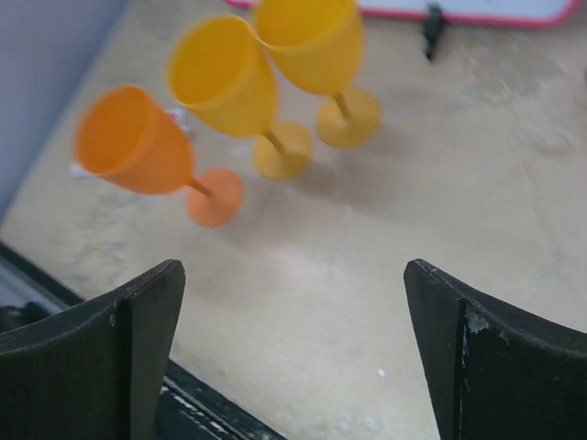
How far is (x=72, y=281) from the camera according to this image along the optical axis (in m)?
0.515

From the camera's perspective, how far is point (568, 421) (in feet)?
0.201

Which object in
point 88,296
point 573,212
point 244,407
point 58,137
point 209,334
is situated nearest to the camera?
point 573,212

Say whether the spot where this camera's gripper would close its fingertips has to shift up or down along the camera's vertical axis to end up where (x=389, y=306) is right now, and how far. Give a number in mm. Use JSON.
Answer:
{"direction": "down", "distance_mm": 65}

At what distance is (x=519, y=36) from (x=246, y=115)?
304 mm

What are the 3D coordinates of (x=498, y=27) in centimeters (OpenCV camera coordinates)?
(21.9, -20.6, 42.2)

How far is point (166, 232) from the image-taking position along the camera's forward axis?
48.8 cm

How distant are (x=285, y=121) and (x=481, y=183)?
22.8 centimetres

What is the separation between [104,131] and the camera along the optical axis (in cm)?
36.2

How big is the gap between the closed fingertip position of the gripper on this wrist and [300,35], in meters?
0.260

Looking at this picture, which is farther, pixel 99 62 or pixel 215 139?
pixel 99 62

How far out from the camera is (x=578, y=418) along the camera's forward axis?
59 millimetres

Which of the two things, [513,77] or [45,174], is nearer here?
[513,77]

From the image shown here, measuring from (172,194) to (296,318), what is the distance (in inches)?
8.86

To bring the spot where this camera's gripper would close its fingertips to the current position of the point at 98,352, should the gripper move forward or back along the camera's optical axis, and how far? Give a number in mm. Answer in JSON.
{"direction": "back", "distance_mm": 63}

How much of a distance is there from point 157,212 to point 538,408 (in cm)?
48.6

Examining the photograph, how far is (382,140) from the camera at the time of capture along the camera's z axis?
42.9cm

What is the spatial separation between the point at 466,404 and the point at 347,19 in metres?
0.268

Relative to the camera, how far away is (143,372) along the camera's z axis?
111mm

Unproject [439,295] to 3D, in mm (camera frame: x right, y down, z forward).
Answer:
(42, 22, 114)

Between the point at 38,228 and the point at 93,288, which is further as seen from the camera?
the point at 38,228

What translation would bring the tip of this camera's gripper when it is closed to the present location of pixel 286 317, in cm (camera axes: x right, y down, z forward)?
(-0.7, 8.3, 25.8)

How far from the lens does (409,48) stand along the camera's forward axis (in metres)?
0.450

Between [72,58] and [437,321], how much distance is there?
28.41 inches

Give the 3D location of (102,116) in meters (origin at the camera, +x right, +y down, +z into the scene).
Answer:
(-0.170, -0.092, 0.356)

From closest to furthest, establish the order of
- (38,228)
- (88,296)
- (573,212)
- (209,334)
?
(573,212)
(209,334)
(88,296)
(38,228)

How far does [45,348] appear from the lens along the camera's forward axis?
70mm
